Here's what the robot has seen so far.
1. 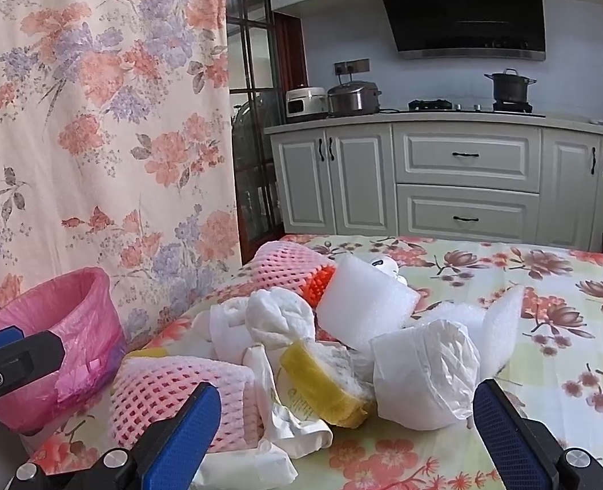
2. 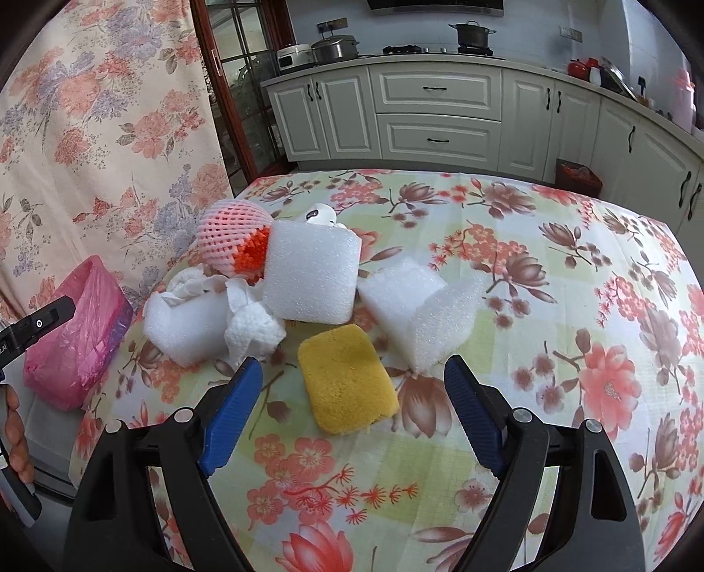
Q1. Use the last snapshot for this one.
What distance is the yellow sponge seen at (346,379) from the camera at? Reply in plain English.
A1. The yellow sponge seen at (346,379) is at a depth of 15.4 centimeters.

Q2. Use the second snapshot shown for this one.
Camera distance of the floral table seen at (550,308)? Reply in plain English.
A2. From the look of it, the floral table seen at (550,308) is 18.8 centimeters from the camera.

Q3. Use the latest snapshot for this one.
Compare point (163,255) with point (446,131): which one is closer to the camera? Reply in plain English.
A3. Between point (163,255) and point (446,131), the one that comes first in depth is point (163,255).

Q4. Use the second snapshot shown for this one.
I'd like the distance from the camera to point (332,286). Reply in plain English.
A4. Looking through the camera, point (332,286) is about 17.4 centimeters away.

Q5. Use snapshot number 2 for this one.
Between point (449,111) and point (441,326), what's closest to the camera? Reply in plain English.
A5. For point (449,111) versus point (441,326), closer to the camera is point (441,326).

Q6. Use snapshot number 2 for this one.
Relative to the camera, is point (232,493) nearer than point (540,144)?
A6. yes

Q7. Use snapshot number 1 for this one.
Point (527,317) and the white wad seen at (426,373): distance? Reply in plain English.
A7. The distance from point (527,317) to the white wad seen at (426,373) is 18.4 centimeters.

